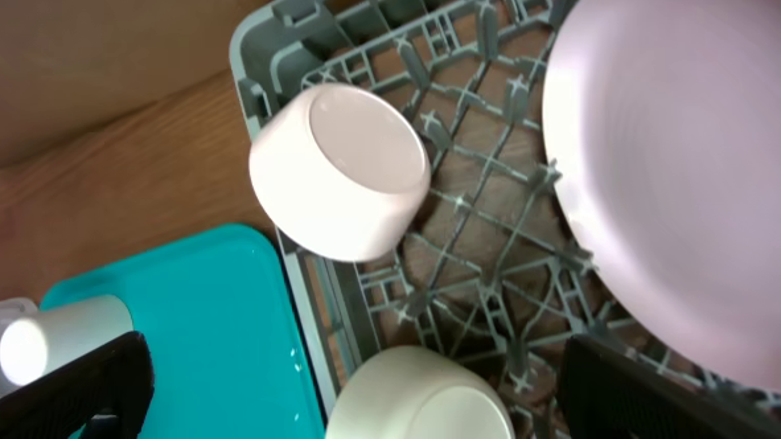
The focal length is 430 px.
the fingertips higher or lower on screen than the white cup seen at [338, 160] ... lower
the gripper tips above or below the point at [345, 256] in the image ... below
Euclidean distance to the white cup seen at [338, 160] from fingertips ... 151 millimeters
